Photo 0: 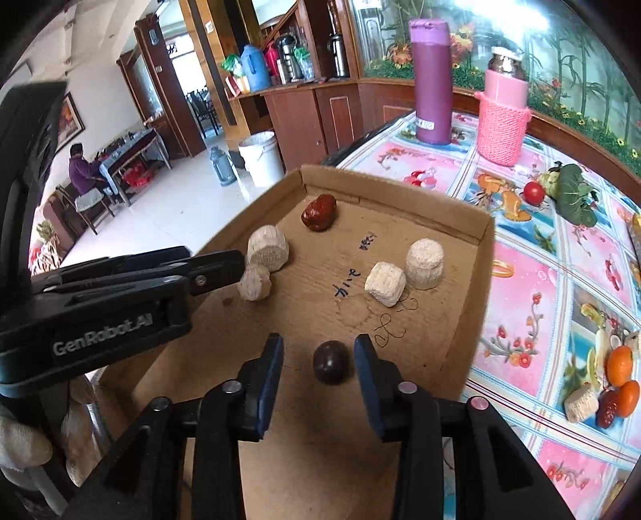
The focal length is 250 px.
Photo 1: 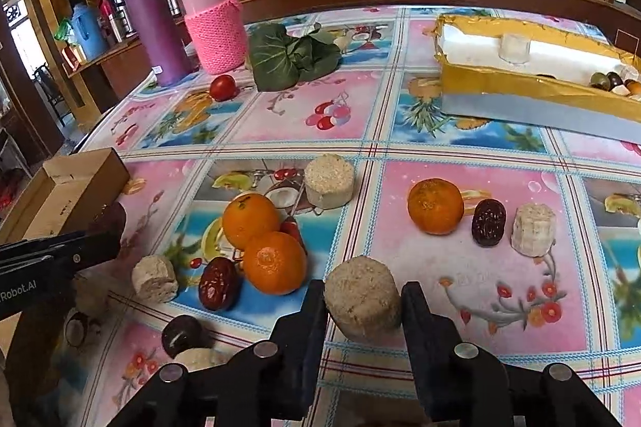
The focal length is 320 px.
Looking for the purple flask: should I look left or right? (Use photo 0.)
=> Right.
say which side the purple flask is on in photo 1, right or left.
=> Left.
